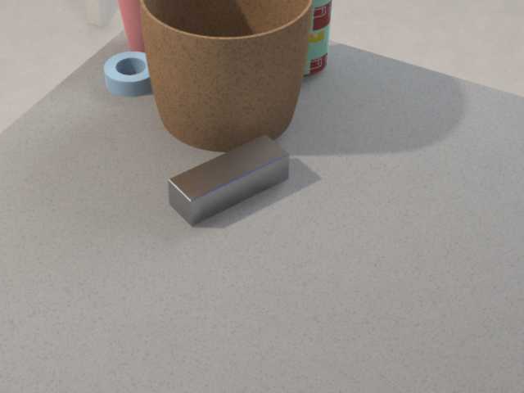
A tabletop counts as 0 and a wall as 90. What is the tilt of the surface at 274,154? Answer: 1 deg
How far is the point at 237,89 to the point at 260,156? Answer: 6.4 centimetres
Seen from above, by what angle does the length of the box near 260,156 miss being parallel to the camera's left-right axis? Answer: 37 deg
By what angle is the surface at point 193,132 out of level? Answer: 81 deg
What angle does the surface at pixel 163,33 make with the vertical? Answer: 0 deg
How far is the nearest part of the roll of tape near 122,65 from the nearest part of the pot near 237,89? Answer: 1.2 centimetres
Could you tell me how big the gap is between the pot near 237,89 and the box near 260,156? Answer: 1.3 centimetres
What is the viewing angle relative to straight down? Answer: 48 deg
